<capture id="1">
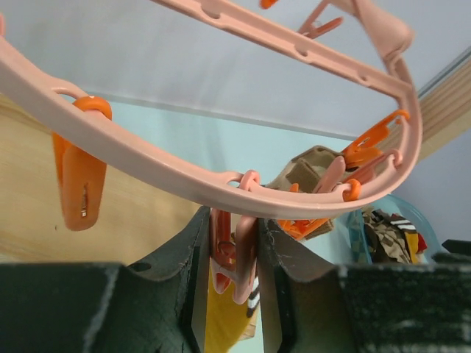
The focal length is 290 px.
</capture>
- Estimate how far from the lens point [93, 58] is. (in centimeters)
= 55.5
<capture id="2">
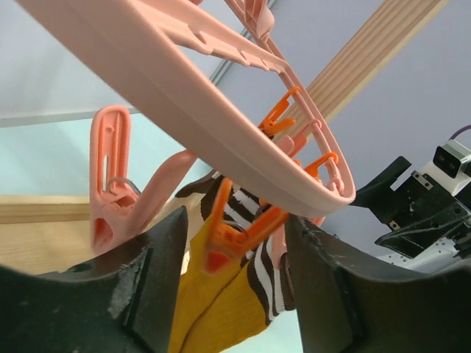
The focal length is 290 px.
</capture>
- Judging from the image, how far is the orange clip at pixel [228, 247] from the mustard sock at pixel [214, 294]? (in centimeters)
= 15.3
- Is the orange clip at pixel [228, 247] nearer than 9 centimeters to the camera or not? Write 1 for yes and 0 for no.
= 0
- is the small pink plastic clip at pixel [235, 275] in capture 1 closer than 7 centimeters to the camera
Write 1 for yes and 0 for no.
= 0
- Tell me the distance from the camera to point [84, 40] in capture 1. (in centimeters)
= 52.2
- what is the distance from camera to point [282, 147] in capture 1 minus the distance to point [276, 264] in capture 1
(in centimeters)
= 70.1
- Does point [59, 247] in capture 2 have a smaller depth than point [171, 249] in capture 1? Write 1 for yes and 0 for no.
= 0
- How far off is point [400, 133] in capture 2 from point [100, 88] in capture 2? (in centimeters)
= 83.9
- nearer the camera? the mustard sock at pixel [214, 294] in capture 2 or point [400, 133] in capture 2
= mustard sock at pixel [214, 294] in capture 2
